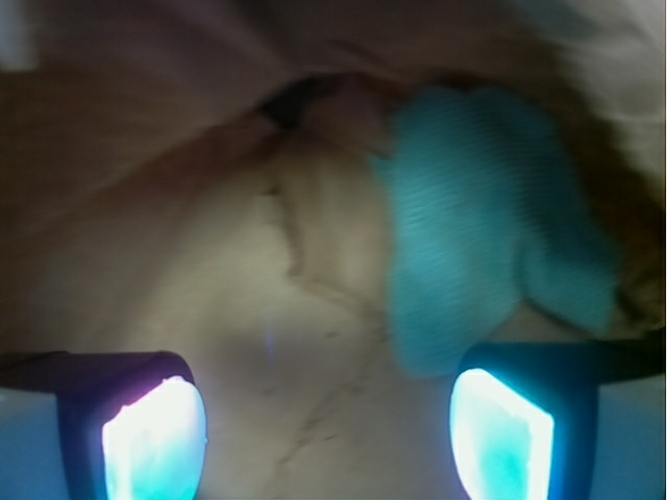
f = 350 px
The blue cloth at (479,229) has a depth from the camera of 98 millimetres.
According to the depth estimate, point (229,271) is 127 millimetres from the camera.
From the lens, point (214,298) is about 126 millimetres away.
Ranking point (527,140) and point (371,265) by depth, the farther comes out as point (371,265).
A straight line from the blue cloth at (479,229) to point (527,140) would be 28 millimetres long.
